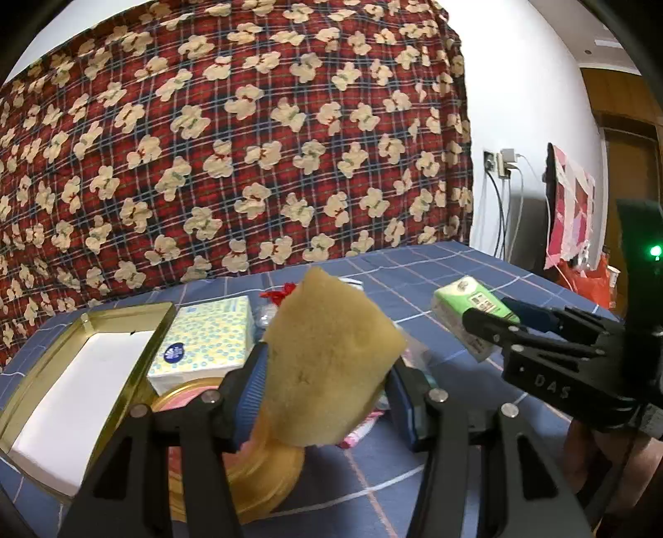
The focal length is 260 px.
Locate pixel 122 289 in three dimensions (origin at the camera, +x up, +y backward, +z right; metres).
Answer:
(-0.014, -0.425, -0.440)

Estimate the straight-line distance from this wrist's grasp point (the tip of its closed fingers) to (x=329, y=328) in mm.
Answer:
38

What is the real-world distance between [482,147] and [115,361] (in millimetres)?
1055

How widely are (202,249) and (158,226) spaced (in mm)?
107

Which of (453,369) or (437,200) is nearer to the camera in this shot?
(453,369)

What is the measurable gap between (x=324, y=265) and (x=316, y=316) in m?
0.446

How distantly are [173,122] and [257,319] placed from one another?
1.309 ft

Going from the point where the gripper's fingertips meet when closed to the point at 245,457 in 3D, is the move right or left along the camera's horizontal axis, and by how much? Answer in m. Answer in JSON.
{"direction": "left", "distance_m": 0.041}

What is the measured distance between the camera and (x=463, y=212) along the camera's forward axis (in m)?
0.633

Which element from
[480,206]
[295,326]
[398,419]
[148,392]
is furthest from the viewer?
[480,206]

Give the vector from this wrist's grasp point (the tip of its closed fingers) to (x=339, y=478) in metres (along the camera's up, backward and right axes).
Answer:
(-0.098, -0.004, 0.011)

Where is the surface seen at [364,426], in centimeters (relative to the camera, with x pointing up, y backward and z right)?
(-11.2, -17.3, 3.1)

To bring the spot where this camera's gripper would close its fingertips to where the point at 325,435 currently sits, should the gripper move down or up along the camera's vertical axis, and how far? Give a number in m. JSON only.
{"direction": "down", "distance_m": 0.029}

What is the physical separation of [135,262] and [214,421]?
0.503 metres

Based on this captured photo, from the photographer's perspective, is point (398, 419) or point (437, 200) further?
point (437, 200)

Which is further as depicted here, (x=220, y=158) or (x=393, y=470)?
(x=220, y=158)

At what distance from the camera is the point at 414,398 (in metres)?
0.075

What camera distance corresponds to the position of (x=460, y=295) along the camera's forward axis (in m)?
0.181

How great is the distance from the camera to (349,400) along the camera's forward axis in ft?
0.297

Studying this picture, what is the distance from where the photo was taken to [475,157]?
2.098ft

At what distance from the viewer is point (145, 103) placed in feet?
0.993

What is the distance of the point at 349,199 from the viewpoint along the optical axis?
0.551 metres

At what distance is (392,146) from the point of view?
1.729ft

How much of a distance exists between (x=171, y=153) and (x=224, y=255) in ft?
0.786

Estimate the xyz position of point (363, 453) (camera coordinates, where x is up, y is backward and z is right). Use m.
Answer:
(-0.124, -0.153, 0.028)

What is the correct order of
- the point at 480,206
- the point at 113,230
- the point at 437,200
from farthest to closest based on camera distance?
the point at 480,206, the point at 437,200, the point at 113,230

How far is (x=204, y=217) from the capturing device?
0.442 meters
